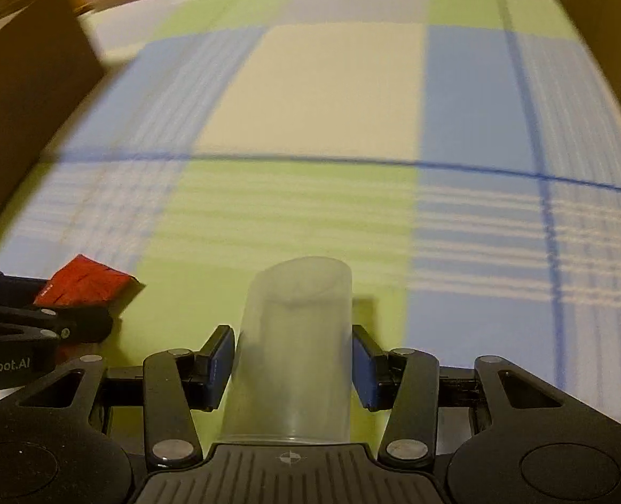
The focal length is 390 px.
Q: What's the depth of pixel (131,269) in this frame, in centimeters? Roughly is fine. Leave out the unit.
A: 21
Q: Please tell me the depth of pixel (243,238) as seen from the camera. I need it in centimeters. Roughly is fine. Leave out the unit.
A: 21
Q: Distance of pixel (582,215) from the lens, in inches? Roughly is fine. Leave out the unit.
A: 7
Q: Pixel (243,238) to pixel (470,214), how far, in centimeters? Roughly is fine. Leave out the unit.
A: 12
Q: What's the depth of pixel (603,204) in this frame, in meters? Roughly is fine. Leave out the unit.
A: 0.19
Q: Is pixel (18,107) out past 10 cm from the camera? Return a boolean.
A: True
